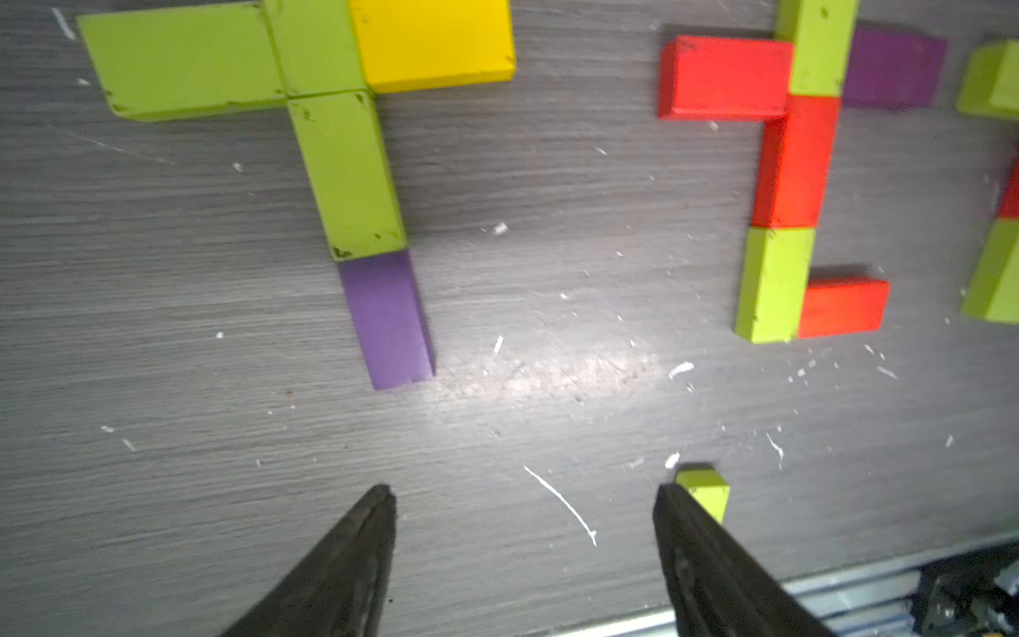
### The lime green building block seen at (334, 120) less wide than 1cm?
No

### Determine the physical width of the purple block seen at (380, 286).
3.1cm

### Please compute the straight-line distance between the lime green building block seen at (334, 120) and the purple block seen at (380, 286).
6.5cm

